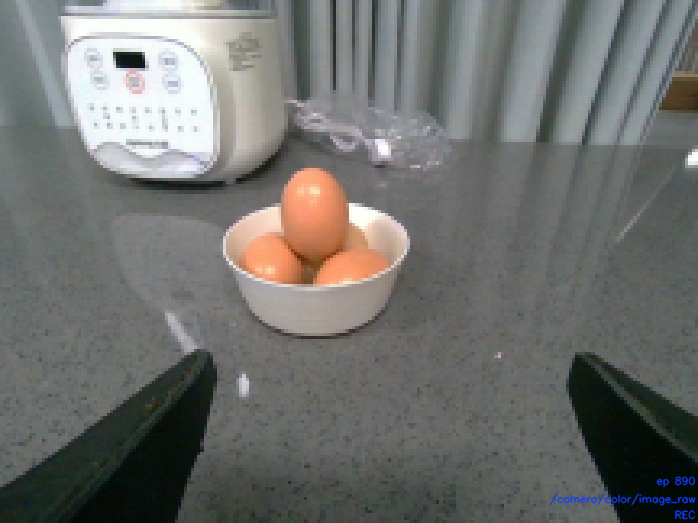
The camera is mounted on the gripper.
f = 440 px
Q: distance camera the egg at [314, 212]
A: I'd estimate 25.8cm.
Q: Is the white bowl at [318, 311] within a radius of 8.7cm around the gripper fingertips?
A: No.
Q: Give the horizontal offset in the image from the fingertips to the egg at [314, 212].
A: It comes to 2.9cm to the left.
